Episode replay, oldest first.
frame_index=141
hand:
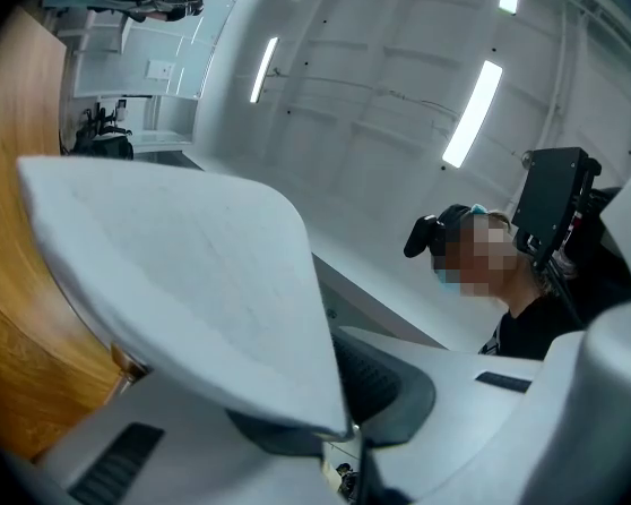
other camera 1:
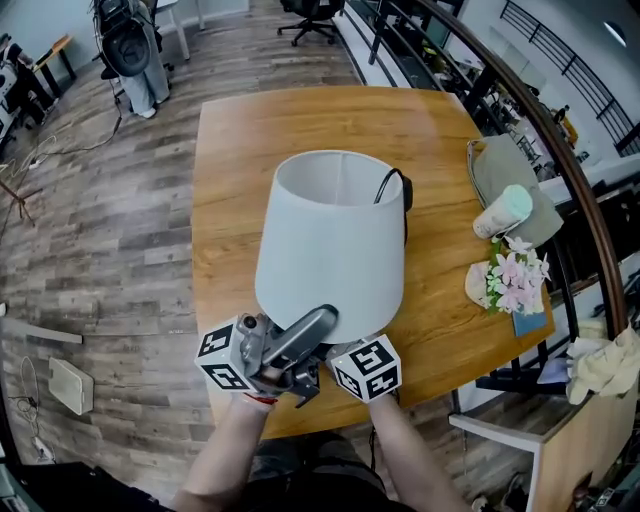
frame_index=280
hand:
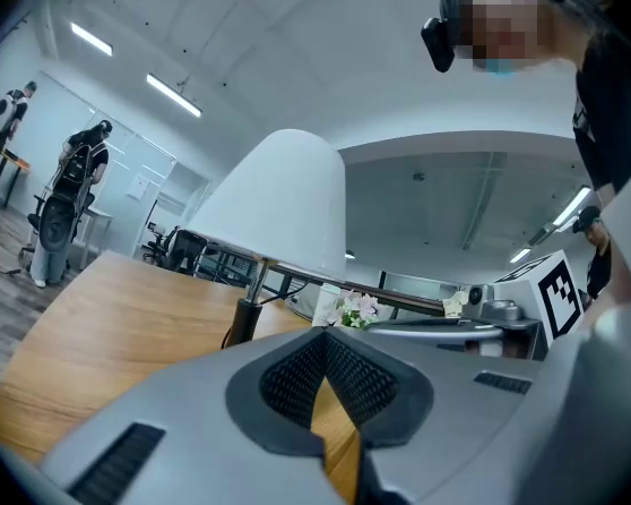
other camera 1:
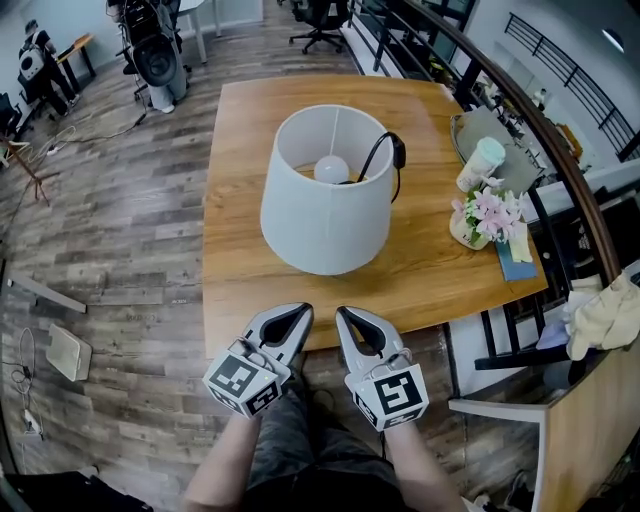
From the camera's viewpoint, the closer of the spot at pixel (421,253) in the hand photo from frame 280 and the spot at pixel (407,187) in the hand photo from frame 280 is the spot at pixel (407,187) in the hand photo from frame 280.
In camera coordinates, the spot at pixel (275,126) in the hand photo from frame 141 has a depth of 2.85 metres.
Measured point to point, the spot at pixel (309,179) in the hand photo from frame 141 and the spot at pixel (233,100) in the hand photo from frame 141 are 2.56 metres apart.
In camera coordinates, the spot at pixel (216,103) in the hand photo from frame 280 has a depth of 2.48 metres.
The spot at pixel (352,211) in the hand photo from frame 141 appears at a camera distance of 2.62 metres.
